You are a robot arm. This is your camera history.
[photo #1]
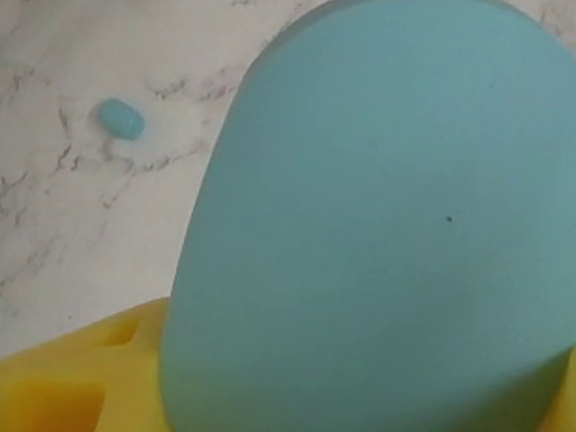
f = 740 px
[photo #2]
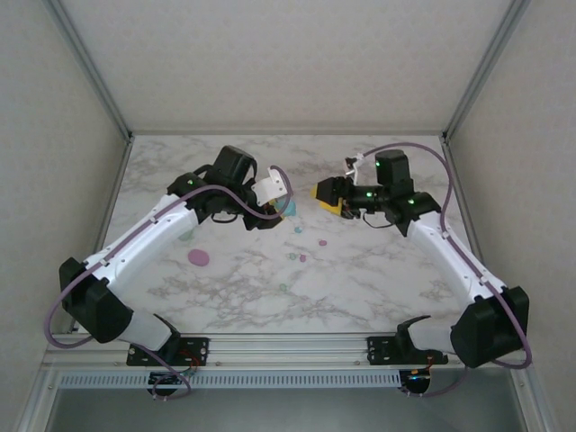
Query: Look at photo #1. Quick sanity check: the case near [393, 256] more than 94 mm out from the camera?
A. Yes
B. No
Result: B
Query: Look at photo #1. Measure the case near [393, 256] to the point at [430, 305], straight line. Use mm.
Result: 6 mm.
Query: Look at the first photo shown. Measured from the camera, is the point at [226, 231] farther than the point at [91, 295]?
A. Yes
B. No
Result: B
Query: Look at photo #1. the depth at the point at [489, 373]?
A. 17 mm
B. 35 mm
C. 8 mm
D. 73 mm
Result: D
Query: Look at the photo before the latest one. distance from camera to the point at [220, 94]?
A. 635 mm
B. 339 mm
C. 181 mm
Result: B
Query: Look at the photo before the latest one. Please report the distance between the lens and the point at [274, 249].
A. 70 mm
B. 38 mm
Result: A
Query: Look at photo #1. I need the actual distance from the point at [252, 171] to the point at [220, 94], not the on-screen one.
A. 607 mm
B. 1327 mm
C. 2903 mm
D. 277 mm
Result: D
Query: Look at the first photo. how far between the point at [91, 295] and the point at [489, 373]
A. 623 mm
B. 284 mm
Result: B
